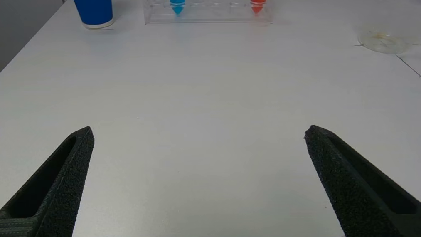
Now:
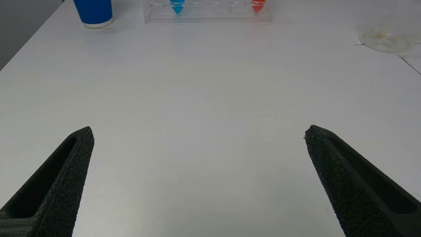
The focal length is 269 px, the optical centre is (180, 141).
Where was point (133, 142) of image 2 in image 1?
[133, 142]
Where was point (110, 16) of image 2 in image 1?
[111, 17]
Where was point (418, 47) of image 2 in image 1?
[416, 47]
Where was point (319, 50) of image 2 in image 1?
[318, 50]
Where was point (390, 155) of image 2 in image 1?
[388, 155]
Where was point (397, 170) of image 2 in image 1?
[395, 169]
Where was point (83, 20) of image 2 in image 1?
[83, 21]
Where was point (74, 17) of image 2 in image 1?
[75, 18]
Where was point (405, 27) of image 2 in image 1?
[403, 28]
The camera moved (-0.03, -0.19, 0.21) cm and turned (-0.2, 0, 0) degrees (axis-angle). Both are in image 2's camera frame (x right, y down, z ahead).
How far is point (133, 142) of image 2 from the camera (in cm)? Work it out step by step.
Same point in image 1: (133, 142)
Lens distortion: small
With the camera's turn undone = (133, 142) rotated by (0.2, 0, 0) degrees = (133, 141)
Parallax in y = 141 - 142 = -1 px, too small to triangulate
Depth by eye ≈ 31.5 cm
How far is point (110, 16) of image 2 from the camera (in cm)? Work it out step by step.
Same point in image 1: (111, 17)
Lens distortion: small
With the camera's turn undone = (111, 17) rotated by (0.2, 0, 0) degrees = (111, 16)
Parallax in x = 111 - 110 = 1 px, too small to triangulate
Depth by eye ≈ 51.9 cm
